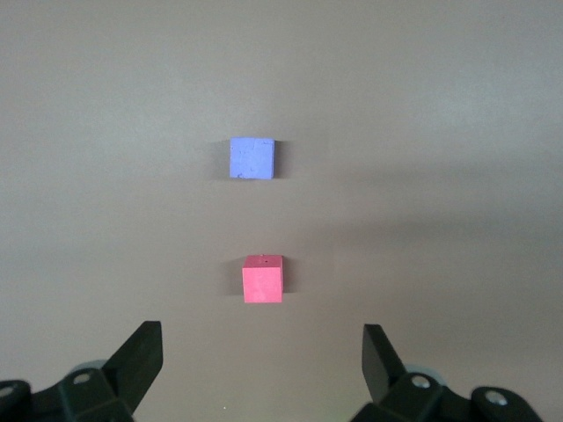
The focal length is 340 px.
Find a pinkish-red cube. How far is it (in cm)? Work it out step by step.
Location: (263, 280)
Opposite edges: (263, 255), (263, 302)
Span in the image = 302 − 255 = 47 px
Actual span ≈ 7.7 cm
Depth = focal length × actual span ÷ span in the image = 340 × 7.7 ÷ 47 = 55.7 cm
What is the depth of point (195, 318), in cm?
61.1
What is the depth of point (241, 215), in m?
0.57
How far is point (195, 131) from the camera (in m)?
0.55
